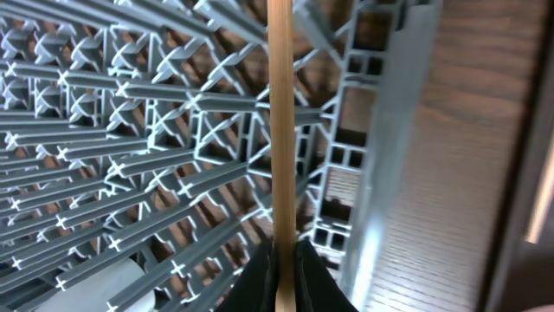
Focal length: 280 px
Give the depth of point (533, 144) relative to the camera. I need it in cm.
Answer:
18.1 centimeters.
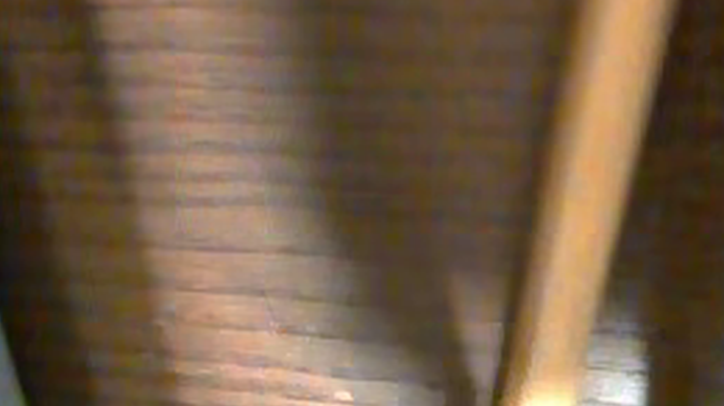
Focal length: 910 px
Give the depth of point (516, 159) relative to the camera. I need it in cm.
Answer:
7.8 centimeters.
